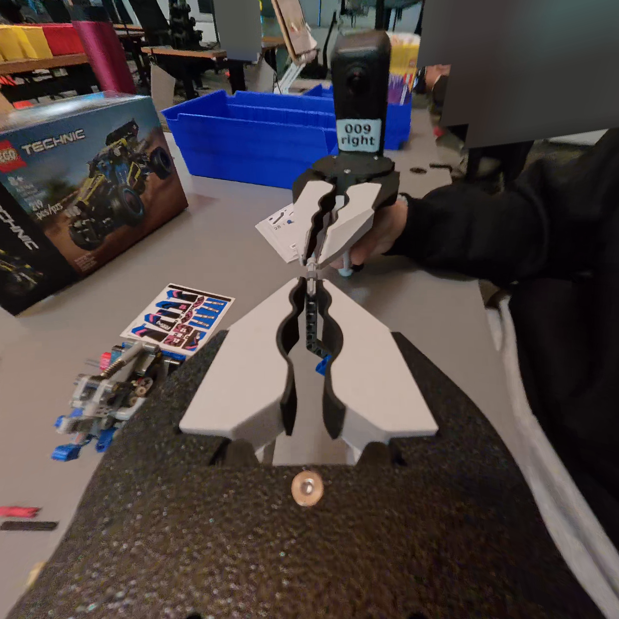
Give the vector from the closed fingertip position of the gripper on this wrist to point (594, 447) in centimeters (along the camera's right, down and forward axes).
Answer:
(22.0, 12.1, 4.8)

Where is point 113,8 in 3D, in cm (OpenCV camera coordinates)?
(-293.5, -450.2, 388.5)

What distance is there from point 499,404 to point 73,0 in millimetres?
6524

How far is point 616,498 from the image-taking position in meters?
0.191

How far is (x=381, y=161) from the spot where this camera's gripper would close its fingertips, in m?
0.164

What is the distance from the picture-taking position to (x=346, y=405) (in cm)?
7.0

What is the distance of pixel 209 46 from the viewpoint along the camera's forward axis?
2638 mm

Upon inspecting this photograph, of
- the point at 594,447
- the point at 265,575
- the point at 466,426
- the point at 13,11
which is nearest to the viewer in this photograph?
the point at 265,575

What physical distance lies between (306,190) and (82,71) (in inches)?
88.75

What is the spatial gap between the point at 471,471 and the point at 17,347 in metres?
0.363

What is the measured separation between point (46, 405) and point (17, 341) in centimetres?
9.1

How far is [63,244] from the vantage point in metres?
0.278

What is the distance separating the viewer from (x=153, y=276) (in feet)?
1.029

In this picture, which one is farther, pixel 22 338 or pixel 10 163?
pixel 22 338

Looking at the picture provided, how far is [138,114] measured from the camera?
1.011 ft

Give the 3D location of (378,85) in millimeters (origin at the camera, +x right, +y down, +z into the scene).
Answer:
(54, -176, 204)

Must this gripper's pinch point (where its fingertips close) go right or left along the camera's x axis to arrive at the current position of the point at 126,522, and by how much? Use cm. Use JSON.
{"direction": "left", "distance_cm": 3.3}

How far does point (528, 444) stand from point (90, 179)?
1.691 ft

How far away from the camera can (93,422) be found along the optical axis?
171 mm

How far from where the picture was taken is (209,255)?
34.3 centimetres

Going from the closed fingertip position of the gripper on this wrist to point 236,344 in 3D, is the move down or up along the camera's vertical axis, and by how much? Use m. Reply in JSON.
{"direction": "down", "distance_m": 0.027}

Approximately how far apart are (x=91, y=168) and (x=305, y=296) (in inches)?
12.20

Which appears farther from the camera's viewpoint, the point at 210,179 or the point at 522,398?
the point at 210,179

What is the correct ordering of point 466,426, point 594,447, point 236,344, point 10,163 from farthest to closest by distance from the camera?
point 10,163
point 594,447
point 236,344
point 466,426

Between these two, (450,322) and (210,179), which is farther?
(210,179)

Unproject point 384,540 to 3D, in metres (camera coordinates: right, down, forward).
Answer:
(0.013, 0.039, 0.043)

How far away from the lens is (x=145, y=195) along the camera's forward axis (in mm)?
345
